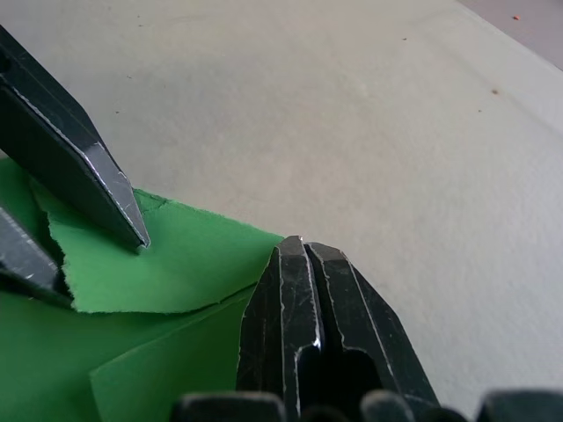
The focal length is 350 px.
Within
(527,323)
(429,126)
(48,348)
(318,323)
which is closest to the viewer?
(318,323)

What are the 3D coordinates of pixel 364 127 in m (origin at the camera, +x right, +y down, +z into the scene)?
(0.035, -0.034, 0.145)

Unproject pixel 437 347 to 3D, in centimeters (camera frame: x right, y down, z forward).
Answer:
(4.5, 4.0, 9.7)

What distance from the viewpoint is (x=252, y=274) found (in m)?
0.102

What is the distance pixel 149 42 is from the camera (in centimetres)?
15.6

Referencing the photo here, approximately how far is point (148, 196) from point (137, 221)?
0.015m

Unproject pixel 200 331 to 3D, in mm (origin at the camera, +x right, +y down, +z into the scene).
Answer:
(-21, 32, 90)

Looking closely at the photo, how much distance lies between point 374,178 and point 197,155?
6.7cm

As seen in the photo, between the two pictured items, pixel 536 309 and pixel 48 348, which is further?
pixel 536 309

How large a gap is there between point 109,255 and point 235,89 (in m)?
0.087

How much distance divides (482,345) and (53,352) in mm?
116

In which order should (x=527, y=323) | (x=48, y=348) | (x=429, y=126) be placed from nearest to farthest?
(x=48, y=348), (x=527, y=323), (x=429, y=126)

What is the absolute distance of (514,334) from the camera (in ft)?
0.334

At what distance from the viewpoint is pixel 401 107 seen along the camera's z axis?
0.155 metres

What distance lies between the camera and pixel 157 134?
0.129 m

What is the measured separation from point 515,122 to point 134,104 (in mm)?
171

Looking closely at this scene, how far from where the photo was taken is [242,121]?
0.138 m

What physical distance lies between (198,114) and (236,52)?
0.044 meters

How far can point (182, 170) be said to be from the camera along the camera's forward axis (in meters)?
0.121

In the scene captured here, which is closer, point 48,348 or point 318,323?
point 318,323

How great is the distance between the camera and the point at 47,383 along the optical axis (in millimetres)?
80

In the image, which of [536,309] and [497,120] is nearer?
[536,309]

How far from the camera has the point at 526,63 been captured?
185mm
